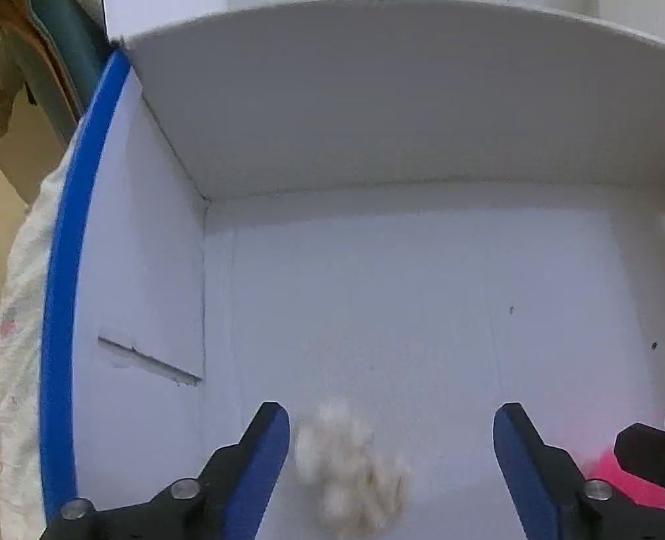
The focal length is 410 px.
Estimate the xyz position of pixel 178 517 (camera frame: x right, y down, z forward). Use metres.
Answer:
(-0.033, 0.048, 0.067)

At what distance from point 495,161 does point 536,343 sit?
106mm

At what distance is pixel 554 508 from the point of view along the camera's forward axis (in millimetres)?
62

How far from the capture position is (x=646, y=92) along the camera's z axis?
149mm

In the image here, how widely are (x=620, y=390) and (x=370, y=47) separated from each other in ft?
0.71

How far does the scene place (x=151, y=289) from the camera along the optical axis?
0.510ft

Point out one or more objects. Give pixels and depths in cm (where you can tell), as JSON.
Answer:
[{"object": "toy", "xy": [625, 479]}, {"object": "patterned sheet", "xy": [20, 315]}, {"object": "cream scrunchie", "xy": [352, 482], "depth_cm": 17.2}]

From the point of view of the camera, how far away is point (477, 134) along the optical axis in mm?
193

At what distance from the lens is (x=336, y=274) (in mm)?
216

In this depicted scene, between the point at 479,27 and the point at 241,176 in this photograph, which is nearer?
the point at 479,27

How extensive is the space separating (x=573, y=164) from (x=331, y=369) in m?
0.19

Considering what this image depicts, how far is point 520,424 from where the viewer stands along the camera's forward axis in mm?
94

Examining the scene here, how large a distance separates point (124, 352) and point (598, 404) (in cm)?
22.6

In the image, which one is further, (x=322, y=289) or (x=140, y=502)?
(x=322, y=289)

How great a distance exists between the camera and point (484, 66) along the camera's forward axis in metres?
0.15

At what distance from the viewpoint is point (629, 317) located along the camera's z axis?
192mm

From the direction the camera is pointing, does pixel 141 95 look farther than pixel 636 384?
No

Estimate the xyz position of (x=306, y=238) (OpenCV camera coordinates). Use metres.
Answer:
(-0.015, -0.018, 0.225)
